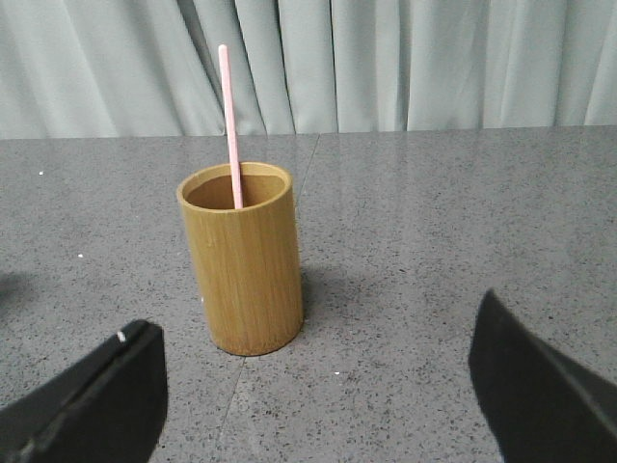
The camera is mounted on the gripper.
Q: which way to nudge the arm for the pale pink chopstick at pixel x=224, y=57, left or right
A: For the pale pink chopstick at pixel x=224, y=57, it's left.
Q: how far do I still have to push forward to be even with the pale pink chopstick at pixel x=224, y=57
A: 0.239 m.
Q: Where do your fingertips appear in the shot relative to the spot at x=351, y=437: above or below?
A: The fingertips appear above the spot at x=351, y=437 in the shot.
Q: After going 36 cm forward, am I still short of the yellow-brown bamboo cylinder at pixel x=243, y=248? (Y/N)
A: N
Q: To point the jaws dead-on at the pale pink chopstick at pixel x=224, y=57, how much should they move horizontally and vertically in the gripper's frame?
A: The in-plane displacement from the gripper axis to the pale pink chopstick at pixel x=224, y=57 amounts to 0.059 m to the left and 0.061 m up.
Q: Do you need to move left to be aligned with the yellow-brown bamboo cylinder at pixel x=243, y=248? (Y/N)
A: Y
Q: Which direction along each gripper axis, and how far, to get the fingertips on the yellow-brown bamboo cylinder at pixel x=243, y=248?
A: In the gripper frame, the offset from the fingertips to the yellow-brown bamboo cylinder at pixel x=243, y=248 is 0.046 m to the left, 0.059 m down and 0.194 m forward.
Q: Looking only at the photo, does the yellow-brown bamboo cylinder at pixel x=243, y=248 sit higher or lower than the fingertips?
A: In the photo, the yellow-brown bamboo cylinder at pixel x=243, y=248 appears higher than the fingertips.
